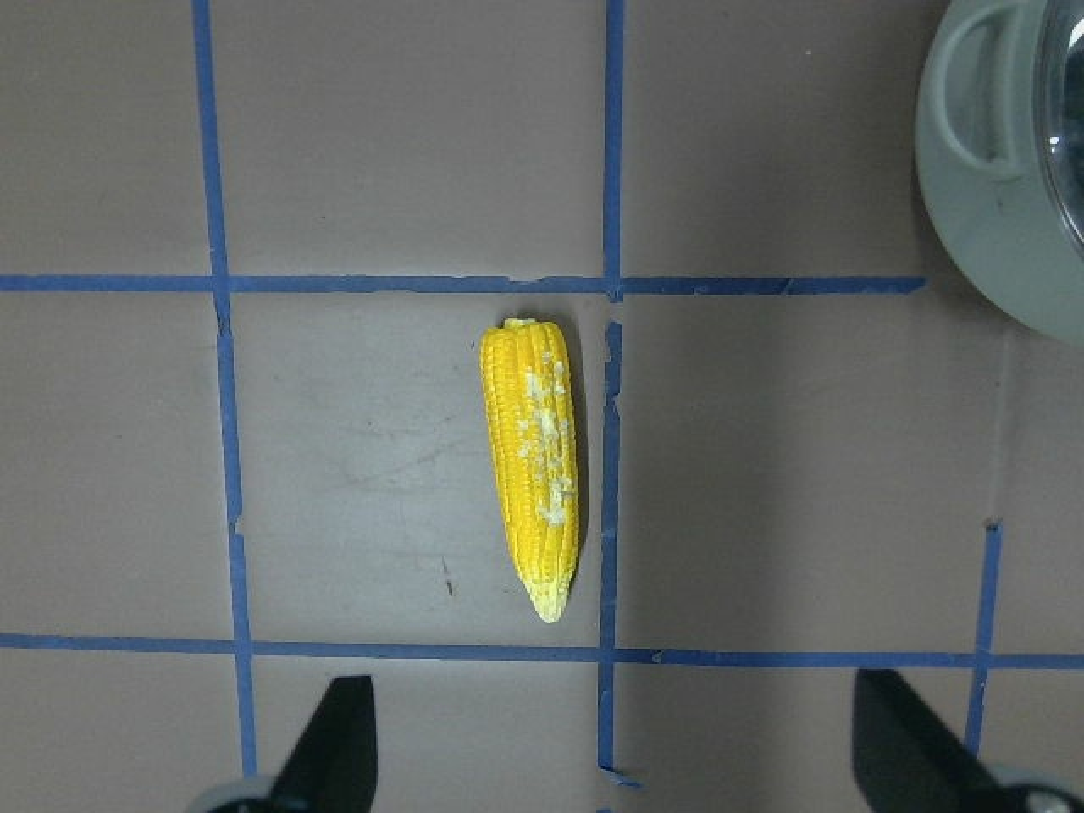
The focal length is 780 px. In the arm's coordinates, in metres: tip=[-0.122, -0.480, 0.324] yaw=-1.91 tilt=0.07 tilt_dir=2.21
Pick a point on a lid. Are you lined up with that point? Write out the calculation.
Lid: pixel (1059, 77)
Where the gripper would land: (587, 413)
Gap right in the image ≈ 0.200 m
Gap up in the image ≈ 0.166 m
Image right, in the arm's axes = (cos(yaw), sin(yaw)) = (cos(-1.91), sin(-1.91)) = (-0.333, -0.943)
Image up, in the arm's axes = (-sin(yaw), cos(yaw)) = (0.943, -0.333)
Move = gap right × image right + gap up × image up = 0.200 × (-0.333, -0.943) + 0.166 × (0.943, -0.333) = (0.090, -0.244) m
New position = tip + move = (-0.122, -0.480) + (0.090, -0.244) = (-0.032, -0.724) m
Length of the move = √(0.090² + (-0.244)²) = 0.260 m
Lined up (within 0.02 m)? 0.260 ≥ 0.02, so no
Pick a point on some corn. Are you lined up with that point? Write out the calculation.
Corn: pixel (525, 354)
Where the gripper would land: (587, 413)
Gap right in the image ≈ -0.035 m
Gap up in the image ≈ 0.040 m
Image right, in the arm's axes = (cos(yaw), sin(yaw)) = (cos(-1.91), sin(-1.91)) = (-0.333, -0.943)
Image up, in the arm's axes = (-sin(yaw), cos(yaw)) = (0.943, -0.333)
Move = gap right × image right + gap up × image up = -0.035 × (-0.333, -0.943) + 0.040 × (0.943, -0.333) = (0.049, 0.020) m
New position = tip + move = (-0.122, -0.480) + (0.049, 0.020) = (-0.073, -0.460) m
Length of the move = √(0.049² + 0.020²) = 0.053 m
Lined up (within 0.02 m)? 0.053 ≥ 0.02, so no
